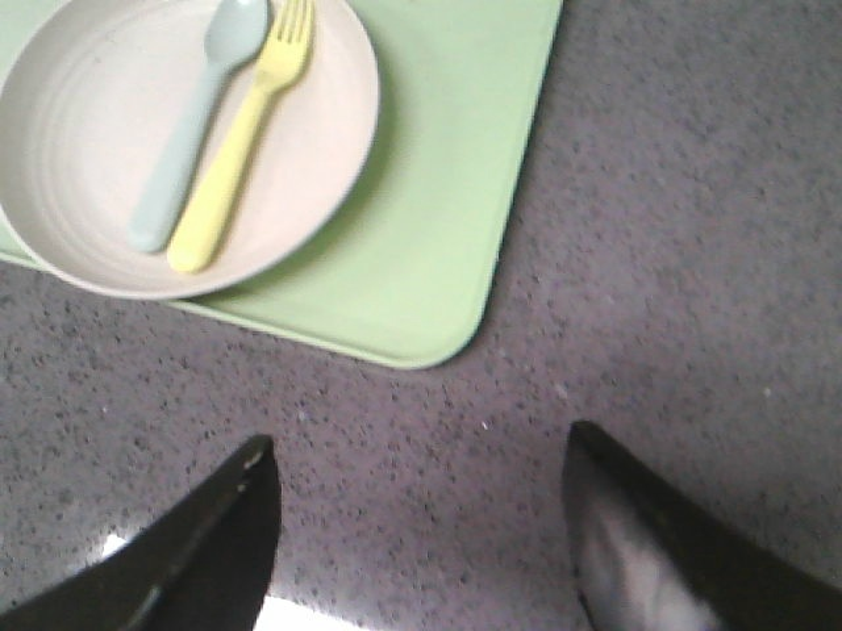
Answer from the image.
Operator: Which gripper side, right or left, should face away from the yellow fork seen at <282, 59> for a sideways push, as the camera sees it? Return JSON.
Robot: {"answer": "right"}
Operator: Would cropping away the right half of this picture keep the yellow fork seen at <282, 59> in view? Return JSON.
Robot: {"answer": "yes"}
